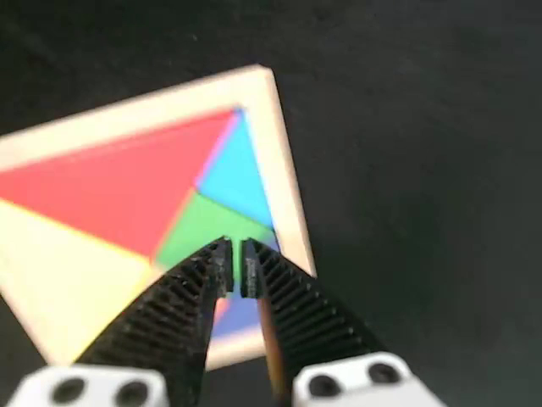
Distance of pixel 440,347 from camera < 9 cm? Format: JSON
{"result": false}

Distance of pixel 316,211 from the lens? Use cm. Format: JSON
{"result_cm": 16.7}

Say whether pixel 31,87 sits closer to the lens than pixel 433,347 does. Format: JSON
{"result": true}

